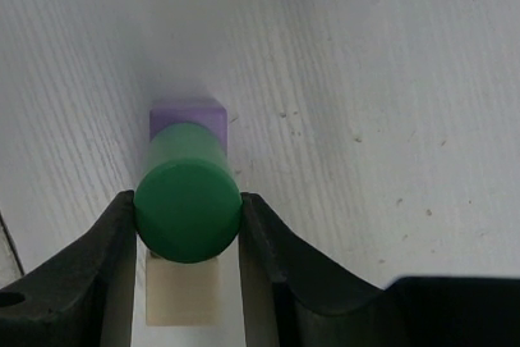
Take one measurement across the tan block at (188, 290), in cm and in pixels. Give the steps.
True size: about 2.9 cm
Edge pixels: (146, 290), (219, 290)
Size in pixels = 219 - 146 = 73 px
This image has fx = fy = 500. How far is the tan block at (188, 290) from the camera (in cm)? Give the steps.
Depth = focal length * true size / size in pixels = 500 * 2.9 / 73 = 19.9 cm
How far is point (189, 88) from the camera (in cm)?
21.7
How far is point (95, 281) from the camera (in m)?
0.08
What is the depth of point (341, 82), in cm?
22.1
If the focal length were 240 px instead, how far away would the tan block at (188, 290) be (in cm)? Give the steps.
Depth = focal length * true size / size in pixels = 240 * 2.9 / 73 = 9.5 cm
